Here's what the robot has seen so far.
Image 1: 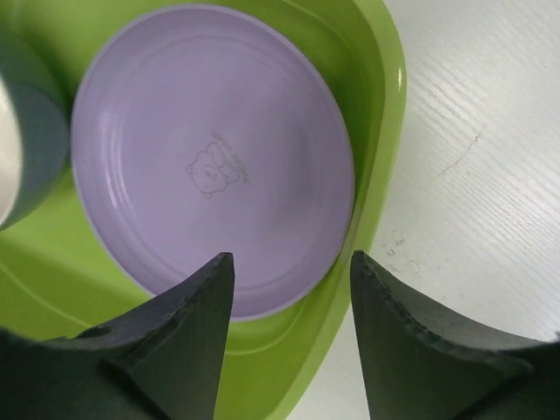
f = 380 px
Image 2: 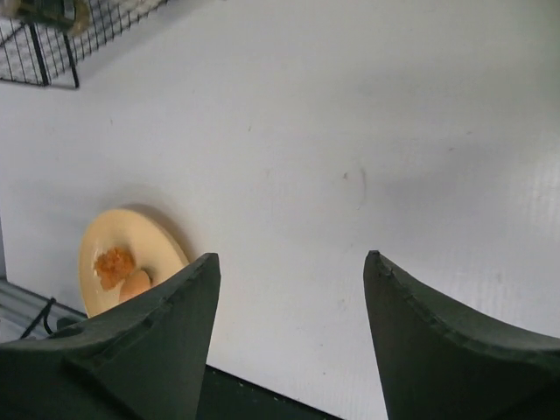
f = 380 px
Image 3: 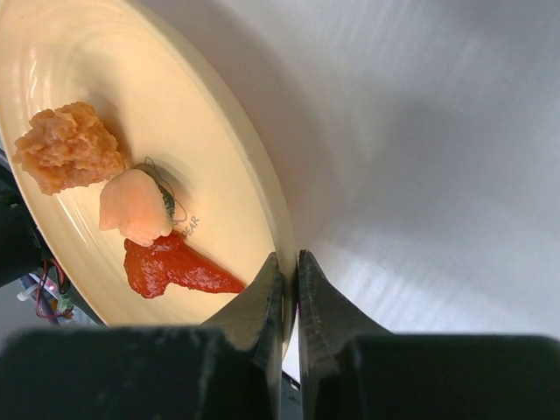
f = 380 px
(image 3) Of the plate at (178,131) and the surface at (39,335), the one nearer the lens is the surface at (39,335).
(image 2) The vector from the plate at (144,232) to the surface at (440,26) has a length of 14.4 inches.
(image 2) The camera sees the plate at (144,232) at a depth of 17.7 inches.
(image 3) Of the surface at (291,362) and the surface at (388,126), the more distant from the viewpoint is the surface at (388,126).
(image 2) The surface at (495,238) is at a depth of 10.6 inches.
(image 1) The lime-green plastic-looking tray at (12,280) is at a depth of 12.5 inches.
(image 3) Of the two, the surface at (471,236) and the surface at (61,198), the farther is the surface at (61,198).
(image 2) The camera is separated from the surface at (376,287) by 4.9 inches.
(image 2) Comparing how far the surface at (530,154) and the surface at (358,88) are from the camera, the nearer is the surface at (530,154).
